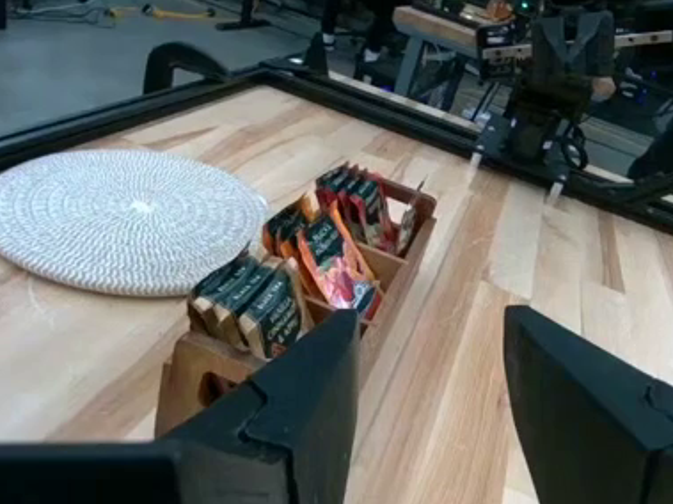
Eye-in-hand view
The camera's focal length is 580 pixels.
Now determine: point <414, 36> or point <13, 70>, which is farther from the camera? Reply in plain English.
=> Comparing how far point <414, 36> and point <13, 70> are from the camera, the farther is point <13, 70>.
How far is point <490, 439> from where the picture was taken? Roughly is fine. Reply in plain English.
=> The estimated depth of point <490, 439> from the camera is 0.3 m.
What's the distance to point <631, 15> from the camera position? Roughly is fine. Reply in plain English.
=> The depth of point <631, 15> is 0.5 m.
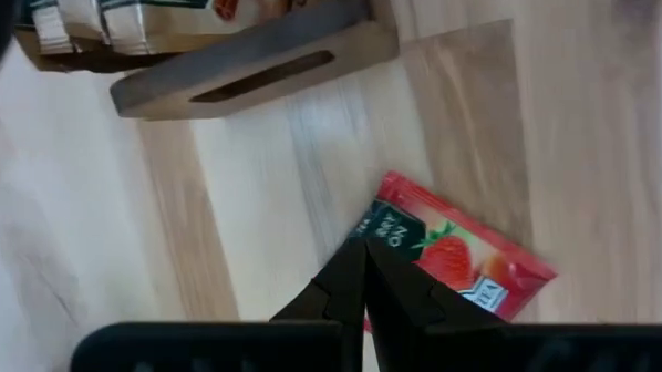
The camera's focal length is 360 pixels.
Now determine: point <120, 194> or point <515, 269>, which is farther from the camera? Reply in plain English.
=> Comparing how far point <120, 194> and point <515, 269> are from the camera, the farther is point <120, 194>.
How far is point <649, 28> from where the picture was taken? Roughly is fine. Reply in plain English.
=> The estimated depth of point <649, 28> from the camera is 0.1 m.
What's the distance to point <120, 313> from the camera position? Roughly is fine. Reply in plain English.
=> The depth of point <120, 313> is 0.2 m.
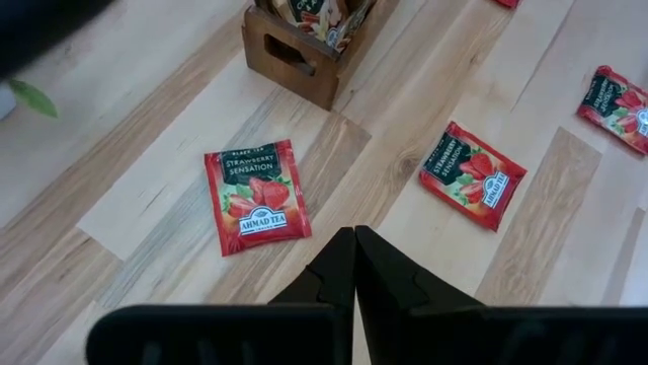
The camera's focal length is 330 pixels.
Now determine: point <238, 246> or point <630, 181>, which is farther from the camera? Reply in plain English.
=> Comparing how far point <238, 246> and point <630, 181> are from the camera, the farther is point <630, 181>.
How far is point <501, 20> from where the picture was taken? Roughly is fine. Reply in plain English.
=> The estimated depth of point <501, 20> from the camera is 0.3 m.
What's the distance to point <201, 30> from the camera position? Roughly is fine. Reply in plain English.
=> The depth of point <201, 30> is 0.3 m.
